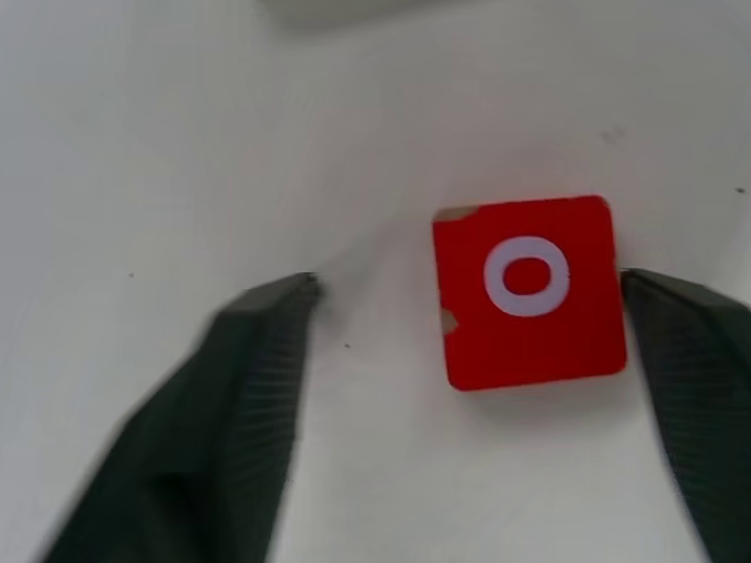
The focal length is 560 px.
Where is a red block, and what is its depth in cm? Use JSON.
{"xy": [527, 275], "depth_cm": 9.6}
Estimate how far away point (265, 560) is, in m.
0.073
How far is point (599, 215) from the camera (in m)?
0.097
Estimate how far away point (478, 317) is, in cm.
9.6
